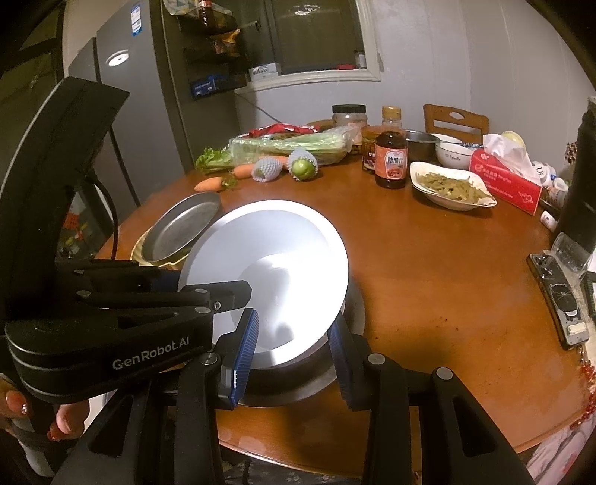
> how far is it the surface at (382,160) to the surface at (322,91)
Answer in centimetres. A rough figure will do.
around 113 cm
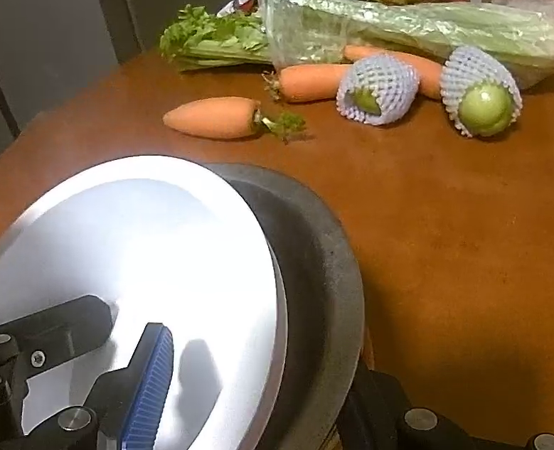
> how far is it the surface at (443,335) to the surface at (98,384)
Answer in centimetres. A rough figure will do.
around 16 cm
